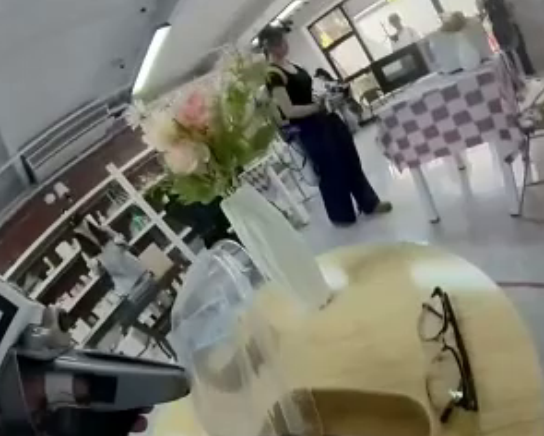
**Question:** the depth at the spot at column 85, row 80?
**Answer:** Relative to the camera, the spot at column 85, row 80 sits at a depth of 3.12 meters.

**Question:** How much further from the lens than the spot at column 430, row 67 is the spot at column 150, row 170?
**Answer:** Along the optical axis, the spot at column 150, row 170 is offset behind the spot at column 430, row 67 by 2.79 meters.

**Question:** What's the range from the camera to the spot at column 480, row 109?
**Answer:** The z-distance from the camera to the spot at column 480, row 109 is 1.08 meters.

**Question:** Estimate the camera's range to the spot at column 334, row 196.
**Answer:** In this image, the depth of the spot at column 334, row 196 is roughly 2.23 meters.

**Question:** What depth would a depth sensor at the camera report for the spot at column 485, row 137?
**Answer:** The spot at column 485, row 137 is at a depth of 1.13 meters.

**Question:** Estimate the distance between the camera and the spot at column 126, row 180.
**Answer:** In camera coordinates, the spot at column 126, row 180 has a depth of 3.82 meters.

